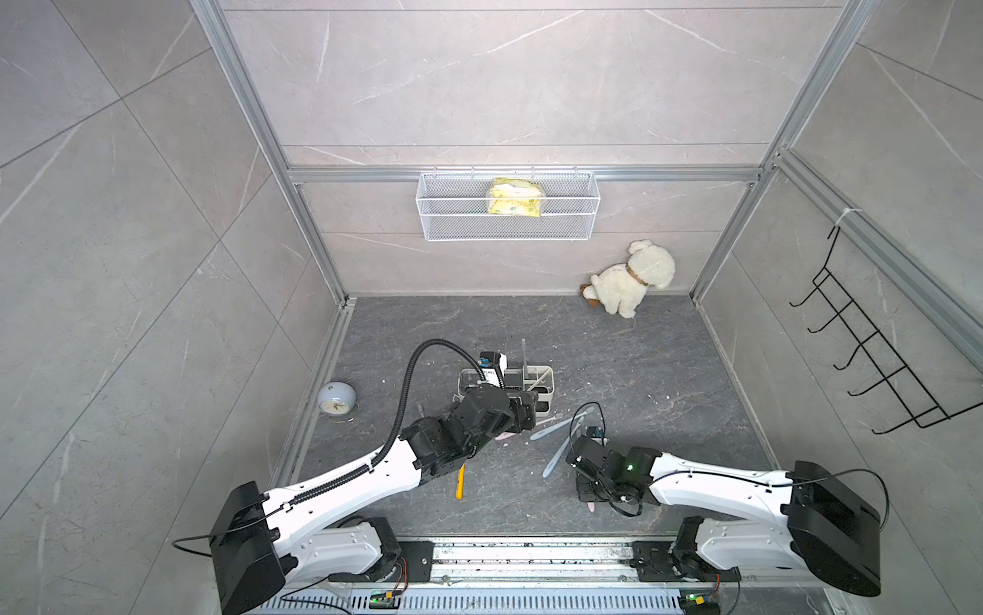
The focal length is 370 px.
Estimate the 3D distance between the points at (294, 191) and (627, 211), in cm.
88.6
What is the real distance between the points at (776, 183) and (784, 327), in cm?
35.8
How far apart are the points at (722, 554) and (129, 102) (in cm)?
114.6
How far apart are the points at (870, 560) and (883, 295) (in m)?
0.496
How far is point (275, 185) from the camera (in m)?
0.923
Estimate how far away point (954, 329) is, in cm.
54.0
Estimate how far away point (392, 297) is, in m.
1.241
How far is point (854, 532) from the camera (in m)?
0.438
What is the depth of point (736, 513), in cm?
50.0
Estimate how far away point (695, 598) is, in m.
0.727
